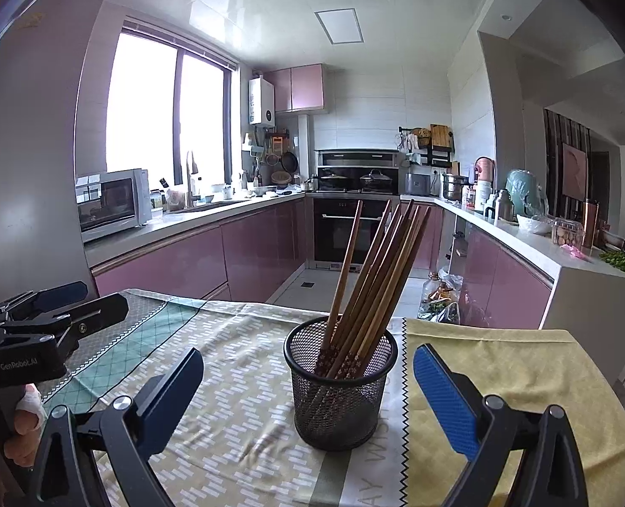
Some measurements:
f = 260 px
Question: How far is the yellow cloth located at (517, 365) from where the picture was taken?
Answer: 25 centimetres

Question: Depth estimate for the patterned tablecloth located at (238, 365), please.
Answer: 30 centimetres

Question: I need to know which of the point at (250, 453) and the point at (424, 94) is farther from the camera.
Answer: the point at (424, 94)

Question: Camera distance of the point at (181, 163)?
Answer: 175 centimetres

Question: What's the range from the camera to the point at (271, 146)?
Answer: 275 centimetres

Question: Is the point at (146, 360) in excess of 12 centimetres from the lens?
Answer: yep

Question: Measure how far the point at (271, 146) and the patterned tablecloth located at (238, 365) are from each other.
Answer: 283 centimetres

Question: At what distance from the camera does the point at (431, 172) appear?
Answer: 254 centimetres

